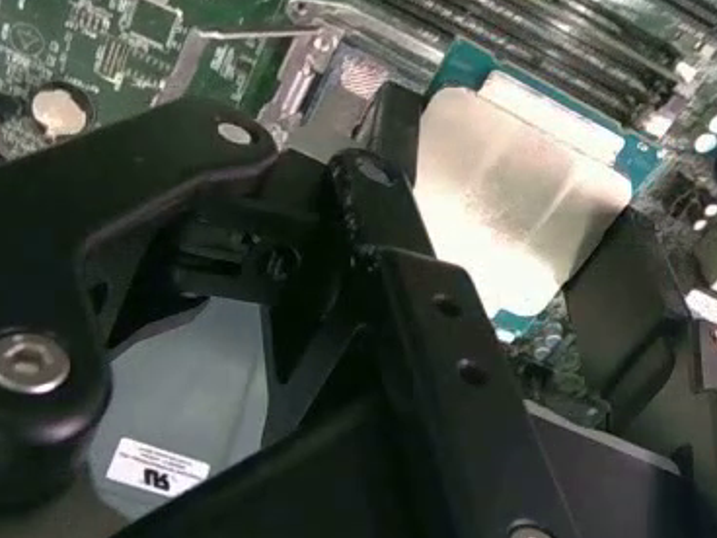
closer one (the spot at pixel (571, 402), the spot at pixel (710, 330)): The spot at pixel (710, 330)
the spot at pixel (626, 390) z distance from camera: 12.3 centimetres
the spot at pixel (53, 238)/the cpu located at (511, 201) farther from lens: The cpu located at (511, 201)
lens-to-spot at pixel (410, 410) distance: 7.4 centimetres
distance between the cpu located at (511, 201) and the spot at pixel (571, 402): 26.7 centimetres
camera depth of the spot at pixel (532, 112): 13.9 centimetres
